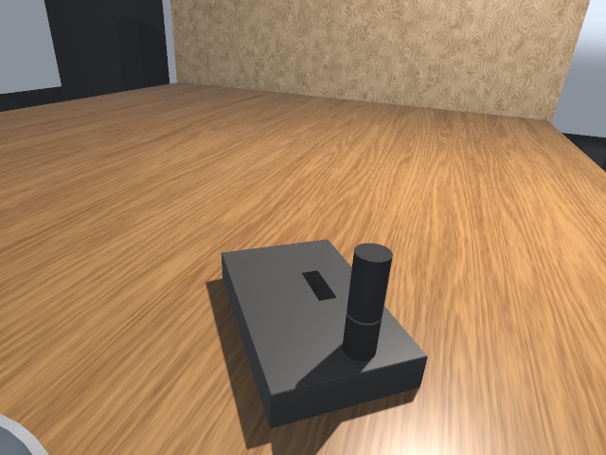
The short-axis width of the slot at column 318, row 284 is 1.3 cm.
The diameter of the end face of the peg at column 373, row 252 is 2.0 cm.
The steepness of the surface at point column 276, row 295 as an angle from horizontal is 0 deg.
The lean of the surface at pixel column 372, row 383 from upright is 0 deg.
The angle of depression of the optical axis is 26 deg.
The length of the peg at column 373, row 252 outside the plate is 6.4 cm.
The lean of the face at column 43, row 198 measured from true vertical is 90 deg.
